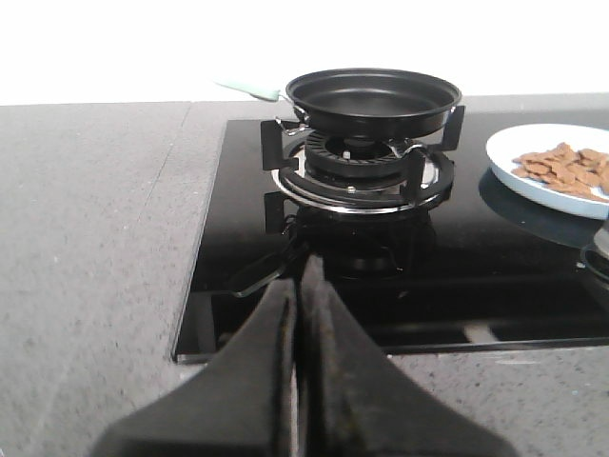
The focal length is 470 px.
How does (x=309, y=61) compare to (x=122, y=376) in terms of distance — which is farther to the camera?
(x=309, y=61)

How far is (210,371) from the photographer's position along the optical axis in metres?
0.08

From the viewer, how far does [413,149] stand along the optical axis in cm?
37.6

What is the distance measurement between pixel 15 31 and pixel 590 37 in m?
0.83

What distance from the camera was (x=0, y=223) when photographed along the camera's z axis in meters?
0.41

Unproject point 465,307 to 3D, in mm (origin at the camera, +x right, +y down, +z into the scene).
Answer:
(105, 66, 308)

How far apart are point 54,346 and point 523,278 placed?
0.31 m

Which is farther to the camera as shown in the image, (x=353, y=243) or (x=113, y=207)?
(x=113, y=207)

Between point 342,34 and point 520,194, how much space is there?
373 millimetres

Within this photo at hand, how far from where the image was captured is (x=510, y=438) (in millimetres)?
230

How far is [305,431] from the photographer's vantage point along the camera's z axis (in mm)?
88

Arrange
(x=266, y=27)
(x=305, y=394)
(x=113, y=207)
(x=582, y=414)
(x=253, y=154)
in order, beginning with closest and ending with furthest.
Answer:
(x=305, y=394) → (x=582, y=414) → (x=113, y=207) → (x=253, y=154) → (x=266, y=27)

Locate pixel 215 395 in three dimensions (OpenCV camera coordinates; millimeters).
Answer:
(-13, 27, 67)

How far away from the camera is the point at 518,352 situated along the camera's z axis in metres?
0.28

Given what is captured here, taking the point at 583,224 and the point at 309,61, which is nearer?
the point at 583,224

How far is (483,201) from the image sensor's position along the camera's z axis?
431mm

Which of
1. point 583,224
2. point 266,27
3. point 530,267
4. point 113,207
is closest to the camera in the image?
point 530,267

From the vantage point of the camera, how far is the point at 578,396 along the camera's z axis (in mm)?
253

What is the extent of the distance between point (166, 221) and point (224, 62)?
1.186ft

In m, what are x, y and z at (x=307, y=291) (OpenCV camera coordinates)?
(0.001, 0.021, 0.116)

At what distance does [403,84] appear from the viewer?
1.628 feet

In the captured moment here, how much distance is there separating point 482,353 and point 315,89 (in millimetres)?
314

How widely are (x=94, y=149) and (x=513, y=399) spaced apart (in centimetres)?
50.1
